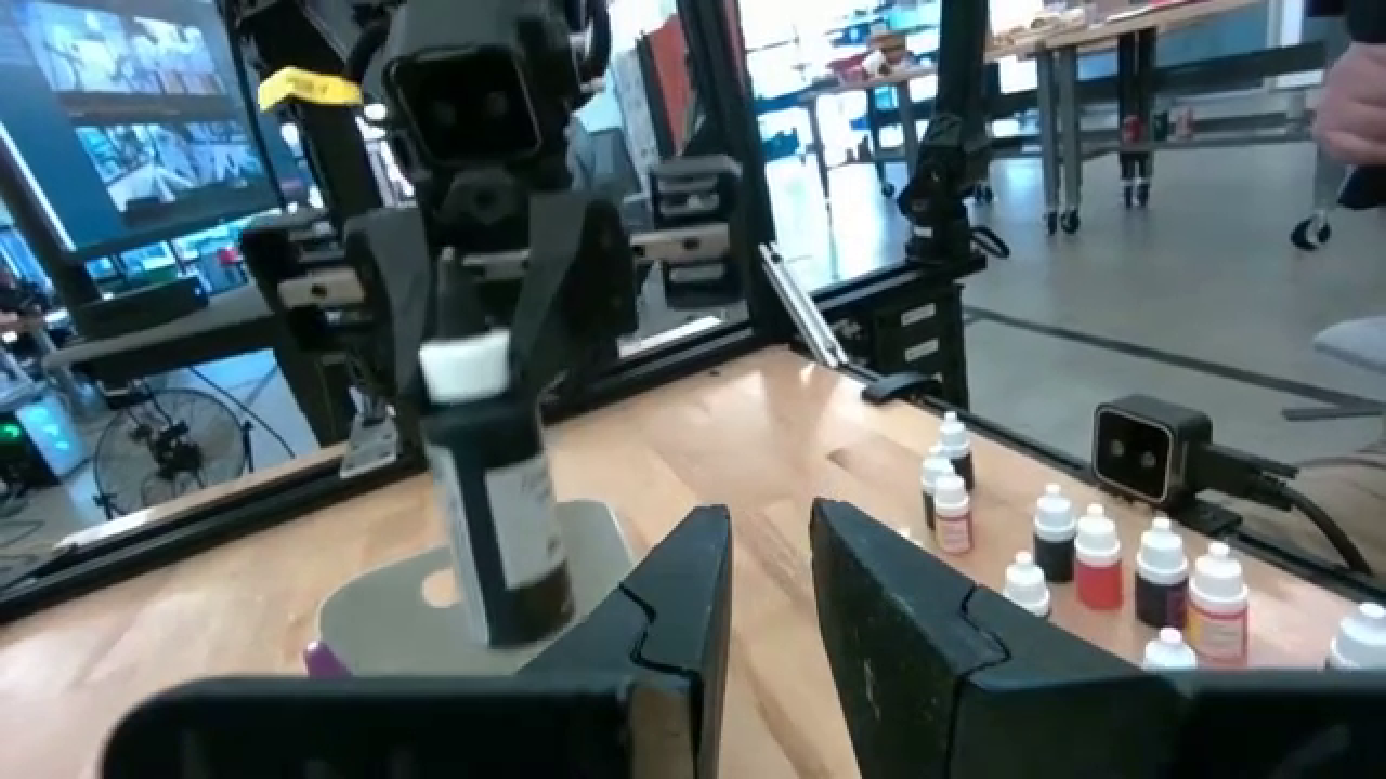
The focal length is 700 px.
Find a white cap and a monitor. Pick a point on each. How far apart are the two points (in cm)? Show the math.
White cap: pixel (464, 364), depth ≈ 19.5 cm
Monitor: pixel (126, 139), depth ≈ 103.7 cm
Offset in the image plane ≈ 87.4 cm
Depth offset = 103.7 - 19.5 = 84.2 cm
Straight-line distance = √(offset in the image plane² + depth offset²) = √(87.4² + 84.2²) = 121.4 cm
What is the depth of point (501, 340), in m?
0.20
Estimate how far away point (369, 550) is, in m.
0.52
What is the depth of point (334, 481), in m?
0.62
